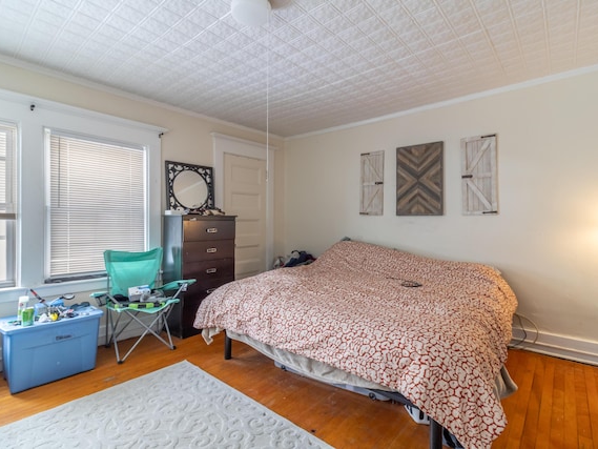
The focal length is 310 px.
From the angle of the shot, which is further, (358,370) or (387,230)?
(387,230)

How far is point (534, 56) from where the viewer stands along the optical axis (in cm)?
249

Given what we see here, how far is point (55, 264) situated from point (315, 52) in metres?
2.90

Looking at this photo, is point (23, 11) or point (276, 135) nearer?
point (23, 11)

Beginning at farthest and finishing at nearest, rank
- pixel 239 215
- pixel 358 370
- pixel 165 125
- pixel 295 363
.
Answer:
1. pixel 239 215
2. pixel 165 125
3. pixel 295 363
4. pixel 358 370

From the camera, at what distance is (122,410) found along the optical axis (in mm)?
1920

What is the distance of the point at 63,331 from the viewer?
231cm

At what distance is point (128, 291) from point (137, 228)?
0.74 metres

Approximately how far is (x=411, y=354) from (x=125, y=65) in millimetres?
2998

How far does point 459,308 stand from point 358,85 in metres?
2.18

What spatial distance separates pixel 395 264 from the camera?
3.34 metres

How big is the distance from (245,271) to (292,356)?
2304 mm

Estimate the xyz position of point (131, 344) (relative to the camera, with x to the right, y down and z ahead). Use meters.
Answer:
(-1.65, 1.18, 3.00)

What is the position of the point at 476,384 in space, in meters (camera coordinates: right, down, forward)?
(0.79, 0.72, 1.41)

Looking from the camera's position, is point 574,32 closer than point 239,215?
Yes

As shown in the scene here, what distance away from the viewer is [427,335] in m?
1.57

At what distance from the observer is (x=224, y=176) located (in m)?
4.01

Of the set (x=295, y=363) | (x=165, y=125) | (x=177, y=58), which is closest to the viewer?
(x=295, y=363)

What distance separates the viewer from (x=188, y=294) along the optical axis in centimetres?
318

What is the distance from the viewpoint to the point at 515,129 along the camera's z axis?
3026 mm

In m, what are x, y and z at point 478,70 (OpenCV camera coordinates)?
(1.56, -1.33, 2.73)

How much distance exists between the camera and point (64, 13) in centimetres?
192

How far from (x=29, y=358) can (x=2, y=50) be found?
91.6 inches
